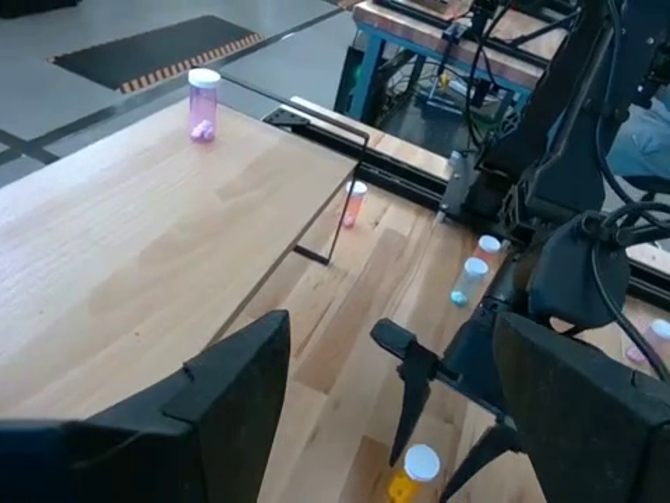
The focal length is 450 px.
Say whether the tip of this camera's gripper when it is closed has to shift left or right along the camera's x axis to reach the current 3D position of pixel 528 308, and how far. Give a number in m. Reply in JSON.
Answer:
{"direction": "right", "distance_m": 0.119}

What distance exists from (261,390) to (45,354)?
226mm

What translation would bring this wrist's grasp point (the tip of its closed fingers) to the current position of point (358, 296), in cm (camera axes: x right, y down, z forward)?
(1.2, 3.4, 43.2)

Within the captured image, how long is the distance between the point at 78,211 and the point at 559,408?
0.348 m

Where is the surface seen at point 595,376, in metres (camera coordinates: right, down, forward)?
(0.042, 0.020, 0.070)

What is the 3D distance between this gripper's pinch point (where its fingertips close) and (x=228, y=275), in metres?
0.232

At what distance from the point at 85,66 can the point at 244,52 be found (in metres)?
1.031

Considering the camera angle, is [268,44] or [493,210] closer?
[493,210]

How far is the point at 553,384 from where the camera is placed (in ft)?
0.259

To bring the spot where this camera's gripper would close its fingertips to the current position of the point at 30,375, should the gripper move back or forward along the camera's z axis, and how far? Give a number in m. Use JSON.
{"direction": "forward", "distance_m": 0.135}

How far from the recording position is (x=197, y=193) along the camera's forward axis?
0.381 meters

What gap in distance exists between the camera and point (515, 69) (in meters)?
1.494

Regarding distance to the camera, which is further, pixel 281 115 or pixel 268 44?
pixel 268 44

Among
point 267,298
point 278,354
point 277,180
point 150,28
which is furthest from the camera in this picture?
point 150,28

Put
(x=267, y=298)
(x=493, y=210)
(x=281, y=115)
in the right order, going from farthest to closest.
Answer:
(x=281, y=115) > (x=493, y=210) > (x=267, y=298)

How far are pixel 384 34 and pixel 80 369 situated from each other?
1.642 m

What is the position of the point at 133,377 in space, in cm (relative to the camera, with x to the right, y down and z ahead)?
(-11.1, 7.0, 25.4)

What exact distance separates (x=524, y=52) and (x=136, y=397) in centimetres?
179.4

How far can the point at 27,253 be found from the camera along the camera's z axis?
0.983 ft

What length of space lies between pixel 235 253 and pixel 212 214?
4.7 cm

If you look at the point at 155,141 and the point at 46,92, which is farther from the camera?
the point at 46,92

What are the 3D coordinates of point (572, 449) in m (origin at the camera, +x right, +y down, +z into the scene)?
(0.040, 0.033, 0.073)

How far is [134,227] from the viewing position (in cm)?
33.7

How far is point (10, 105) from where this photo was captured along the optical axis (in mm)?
2110

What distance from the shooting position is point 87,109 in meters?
2.220

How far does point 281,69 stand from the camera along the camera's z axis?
3087 millimetres

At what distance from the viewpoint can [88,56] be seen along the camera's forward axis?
2.609 meters
